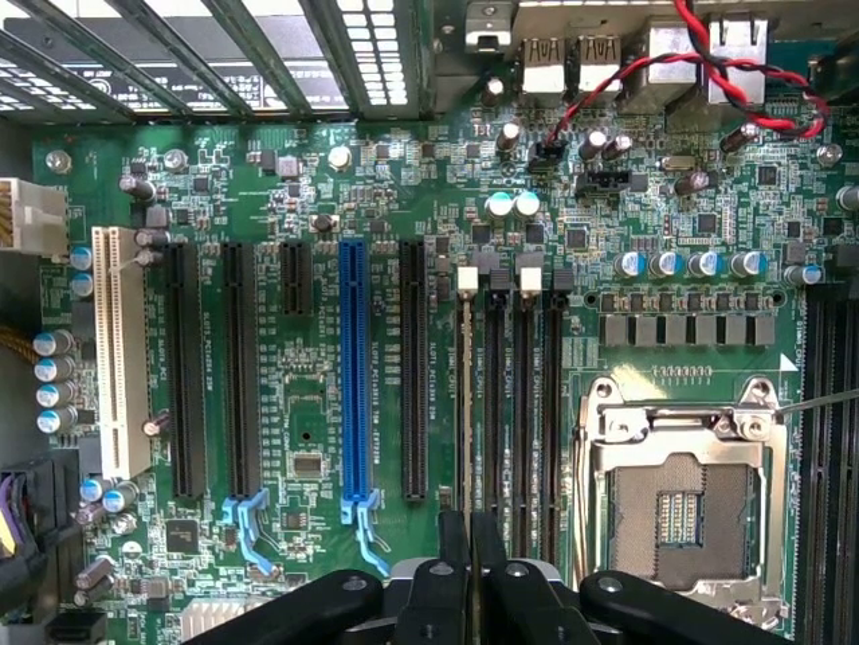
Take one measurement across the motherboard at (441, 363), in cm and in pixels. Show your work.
Actual size ≈ 26.9 cm
Edge pixels: (49, 370), (803, 358)
Size in pixels = √((803 − 49)² + (370 − 358)²) = 754 px
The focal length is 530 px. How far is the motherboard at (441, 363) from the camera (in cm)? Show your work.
Distance from the camera = focal length × actual size / size in pixels = 530 × 26.9 / 754 = 18.9 cm
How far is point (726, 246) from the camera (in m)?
0.19
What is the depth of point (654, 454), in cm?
18.8
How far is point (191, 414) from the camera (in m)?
0.19
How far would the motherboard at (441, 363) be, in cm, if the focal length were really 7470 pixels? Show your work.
Distance from the camera = focal length × actual size / size in pixels = 7470 × 26.9 / 754 = 266.5 cm
